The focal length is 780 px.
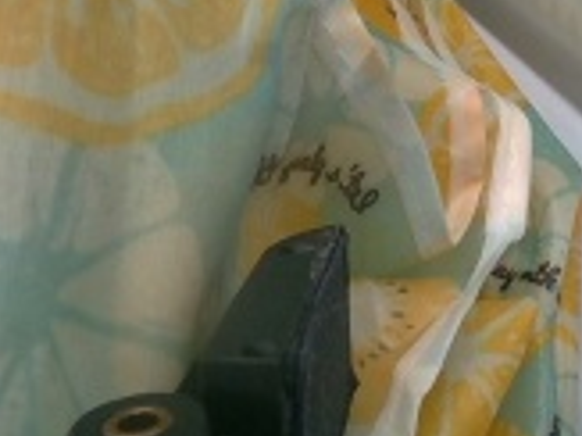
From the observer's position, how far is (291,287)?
0.084m

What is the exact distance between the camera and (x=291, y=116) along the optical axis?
0.115 meters

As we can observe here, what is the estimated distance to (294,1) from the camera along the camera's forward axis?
0.103m

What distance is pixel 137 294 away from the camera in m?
0.093

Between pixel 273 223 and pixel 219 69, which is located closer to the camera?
pixel 219 69

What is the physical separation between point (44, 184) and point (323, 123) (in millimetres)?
45

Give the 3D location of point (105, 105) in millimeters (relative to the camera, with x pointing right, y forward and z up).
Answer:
(-20, 93, 12)

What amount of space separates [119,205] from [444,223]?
0.059 m

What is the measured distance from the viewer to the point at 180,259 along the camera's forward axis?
0.308 feet

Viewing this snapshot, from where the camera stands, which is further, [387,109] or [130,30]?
[387,109]

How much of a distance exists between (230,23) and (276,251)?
2.9 centimetres

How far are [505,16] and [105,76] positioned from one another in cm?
14.9

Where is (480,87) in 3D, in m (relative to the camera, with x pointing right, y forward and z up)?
(0.037, 0.149, 0.026)

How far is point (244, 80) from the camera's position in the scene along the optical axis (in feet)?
0.325

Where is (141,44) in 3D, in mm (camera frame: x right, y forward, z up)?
(-16, 96, 20)

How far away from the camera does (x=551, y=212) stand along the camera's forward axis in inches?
6.08

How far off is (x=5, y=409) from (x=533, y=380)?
0.081m

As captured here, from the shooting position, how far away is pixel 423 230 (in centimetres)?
12.9

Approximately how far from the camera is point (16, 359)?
8.6 cm
